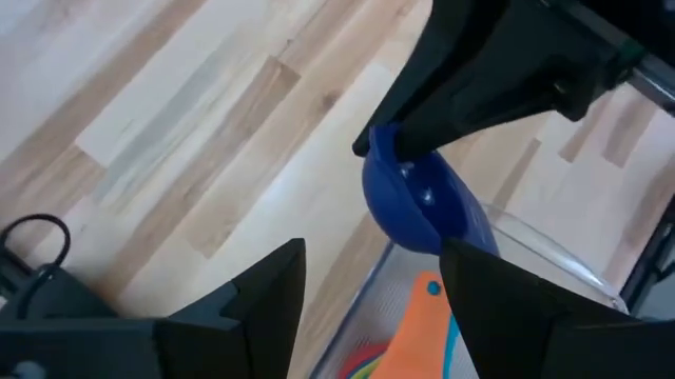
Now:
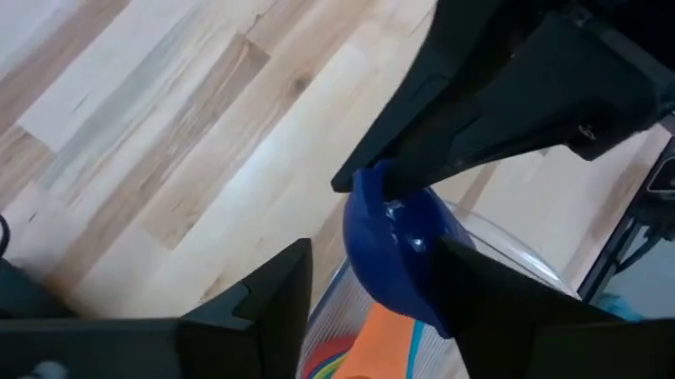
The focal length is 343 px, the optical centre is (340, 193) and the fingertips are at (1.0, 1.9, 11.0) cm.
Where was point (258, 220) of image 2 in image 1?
[291, 230]
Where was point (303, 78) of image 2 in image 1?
[331, 95]
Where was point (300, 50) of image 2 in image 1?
[328, 69]
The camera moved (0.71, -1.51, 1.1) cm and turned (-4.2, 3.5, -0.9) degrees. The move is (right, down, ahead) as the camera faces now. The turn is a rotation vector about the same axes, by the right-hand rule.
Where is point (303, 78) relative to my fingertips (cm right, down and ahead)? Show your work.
Same point in image 1: (331, 95)
Lens distortion: small
Corrected for the turn = (331, 95) rotated by (4.2, -3.5, 0.9) degrees = (311, 66)
Shift in y = 66 − 78 = -12 px
Pixels from centre = 66 − 193 = -127 px
Depth = (focal length × move down − pixels from centre × move ahead) ÷ shift = (343 × (-1.51) − (-127) × 1.1) ÷ (-12) = (-517.93 − (-139.7)) ÷ (-12) = -378.23 ÷ (-12) = 31.5 cm
Right of the camera = (x − centre x) × depth ÷ focal length = (303 − 340) × 31.5 ÷ 343 = -3.4 cm
Down from the camera = (y − centre y) × depth ÷ focal length = (78 − 193) × 31.5 ÷ 343 = -10.6 cm
From the fingertips = (right, down, depth) − fingertips = (-3.4, -10.6, 31.5) − (1.0, 1.9, 11.0) = (-4.4, -12.5, 20.5) cm
Would the fingertips close on that exact spot? no
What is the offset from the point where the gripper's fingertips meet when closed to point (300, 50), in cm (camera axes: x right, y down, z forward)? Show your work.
Same point in image 1: (328, 69)
Lens distortion: small
Corrected for the turn = (328, 69) rotated by (4.2, -3.5, 0.9) degrees = (308, 39)
Shift in y = 39 − 50 = -11 px
Pixels from centre = 39 − 193 = -154 px
Depth = (focal length × move down − pixels from centre × move ahead) ÷ shift = (343 × (-1.51) − (-154) × 1.1) ÷ (-11) = (-517.93 − (-169.4)) ÷ (-11) = -348.53 ÷ (-11) = 31.7 cm
Right of the camera ≈ -3.8 cm
Down from the camera ≈ -13.4 cm
From the fingertips = (right, down, depth) − fingertips = (-3.8, -13.4, 31.7) − (1.0, 1.9, 11.0) = (-4.8, -15.3, 20.7) cm
Would the fingertips close on that exact spot? no
